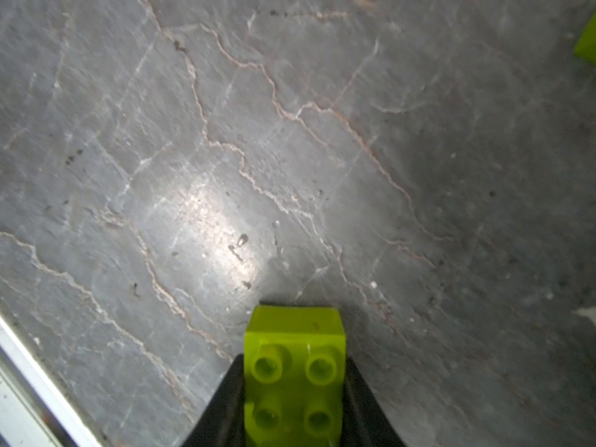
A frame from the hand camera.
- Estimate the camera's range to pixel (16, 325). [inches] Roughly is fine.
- Looks like 4 in.
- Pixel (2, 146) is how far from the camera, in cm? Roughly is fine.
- Around 10 cm.
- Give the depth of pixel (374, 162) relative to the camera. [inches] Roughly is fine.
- Somewhere near 4 in.
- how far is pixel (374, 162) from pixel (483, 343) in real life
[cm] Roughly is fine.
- Close to 7 cm.
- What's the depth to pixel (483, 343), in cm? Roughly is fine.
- Around 9 cm.
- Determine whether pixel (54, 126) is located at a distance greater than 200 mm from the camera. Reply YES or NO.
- NO
